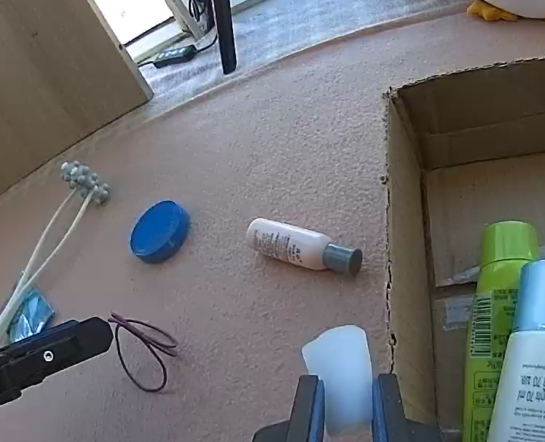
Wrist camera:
depth at the green can at <493, 320> ... 16.5 centimeters
estimated depth of the small translucent white cap at <339, 383> ... 11.6 centimeters
camera range to the point at <252, 405> ... 22.6 centimeters
camera range to the point at <32, 258> ... 40.9 centimeters
sensor-to-point at <377, 231> distance ... 25.2 centimeters
farthest of the point at <250, 124> and the point at <223, 429> ... The point at <250, 124>
true distance the point at <223, 429> to the small translucent white cap at <339, 383> ... 13.7 centimeters
